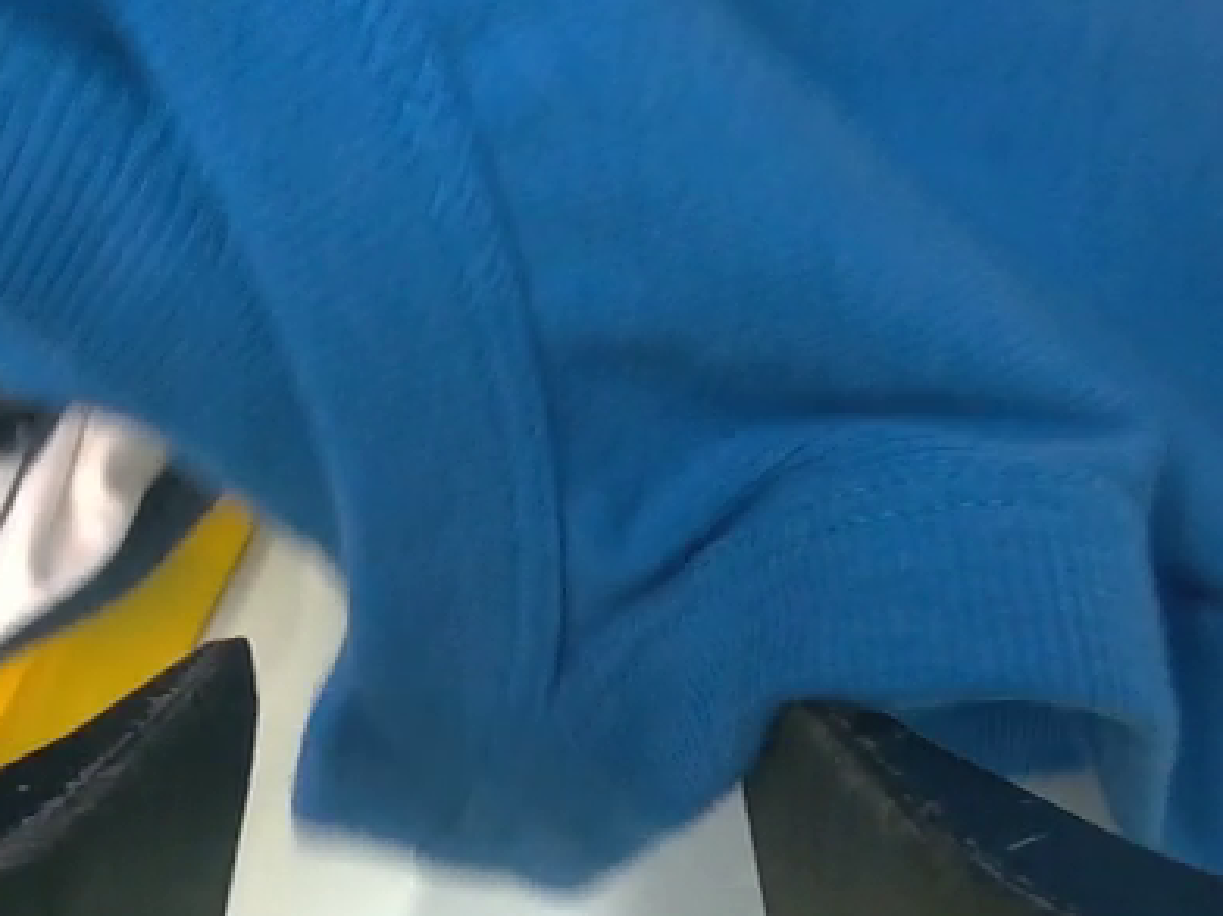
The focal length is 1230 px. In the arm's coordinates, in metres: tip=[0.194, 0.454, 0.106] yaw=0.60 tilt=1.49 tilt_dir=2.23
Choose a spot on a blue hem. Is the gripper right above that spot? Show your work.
Blue hem: at (461, 783)
Going straight down, the gripper lands at: (488, 683)
Error right in the picture ≈ -0.002 m
Error up in the picture ≈ -0.013 m
Picture right, in the arm's axes = (cos(yaw), sin(yaw)) = (cos(0.60), sin(0.60)) = (0.825, 0.565)
Picture up, in the arm's axes = (-sin(yaw), cos(yaw)) = (-0.565, 0.825)
Move = error right * picture right + error up * picture up = -0.002 * (0.825, 0.565) + (-0.013) * (-0.565, 0.825) = (0.006, -0.012) m
New position = tip + move = (0.194, 0.454) + (0.006, -0.012) = (0.200, 0.442) m
Distance to move = sqrt(0.006^2 + (-0.012)^2) = 0.013 m
Lined up (within 0.02 m)? 0.013 < 0.02, so yes
